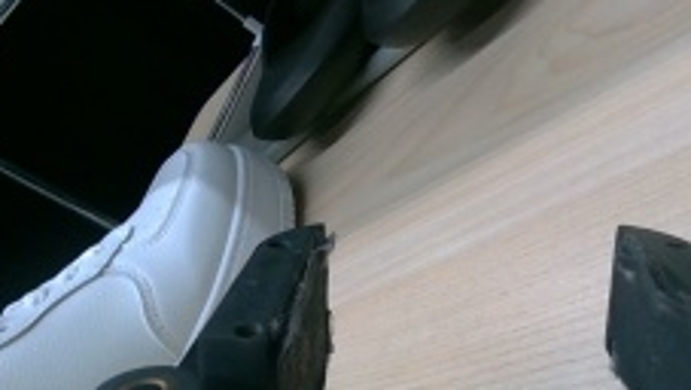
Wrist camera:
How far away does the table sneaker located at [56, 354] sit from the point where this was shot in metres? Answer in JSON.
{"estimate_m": 0.235}
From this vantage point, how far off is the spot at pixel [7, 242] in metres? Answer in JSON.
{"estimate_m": 1.320}
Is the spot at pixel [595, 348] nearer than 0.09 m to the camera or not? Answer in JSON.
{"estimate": false}
